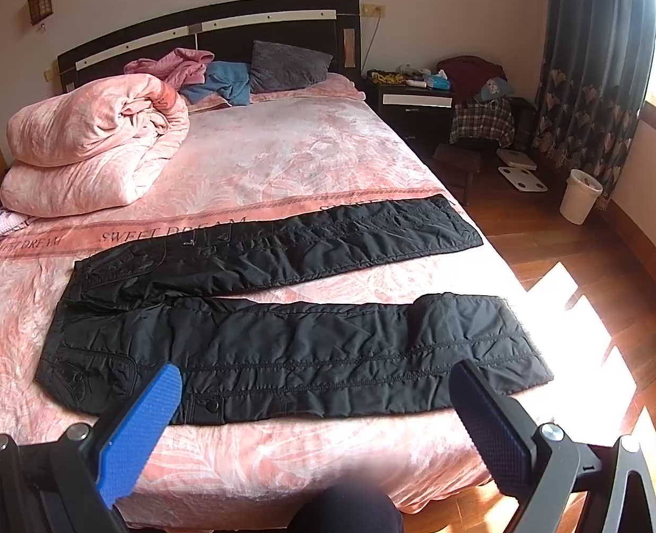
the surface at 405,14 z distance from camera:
1.5 m
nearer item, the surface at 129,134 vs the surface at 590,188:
the surface at 129,134
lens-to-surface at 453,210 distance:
0.8 m
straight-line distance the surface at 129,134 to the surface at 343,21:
1.4 m
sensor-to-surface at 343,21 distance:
1.5 m
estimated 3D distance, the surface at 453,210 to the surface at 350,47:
1.5 m
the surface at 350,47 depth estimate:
1.6 m
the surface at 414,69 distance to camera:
1.8 m
